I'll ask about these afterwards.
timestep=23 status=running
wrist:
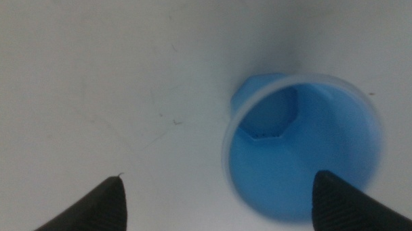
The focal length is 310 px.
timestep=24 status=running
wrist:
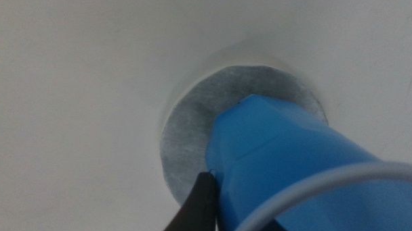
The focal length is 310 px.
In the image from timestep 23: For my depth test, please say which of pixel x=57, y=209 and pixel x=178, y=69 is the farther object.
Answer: pixel x=57, y=209
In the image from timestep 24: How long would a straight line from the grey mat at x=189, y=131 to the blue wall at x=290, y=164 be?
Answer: 0.053 m
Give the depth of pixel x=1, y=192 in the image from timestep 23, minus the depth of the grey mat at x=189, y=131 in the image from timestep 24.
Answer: 0.063 m
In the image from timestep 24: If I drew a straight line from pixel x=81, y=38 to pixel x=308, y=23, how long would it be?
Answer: 0.111 m
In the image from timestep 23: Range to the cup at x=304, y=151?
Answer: 0.199 m
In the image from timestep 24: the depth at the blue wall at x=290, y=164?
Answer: 0.141 m
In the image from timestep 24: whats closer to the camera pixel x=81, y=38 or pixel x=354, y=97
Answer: pixel x=81, y=38
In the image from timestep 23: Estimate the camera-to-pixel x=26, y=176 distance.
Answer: 0.217 m
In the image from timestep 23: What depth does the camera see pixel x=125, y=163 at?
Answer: 0.216 m
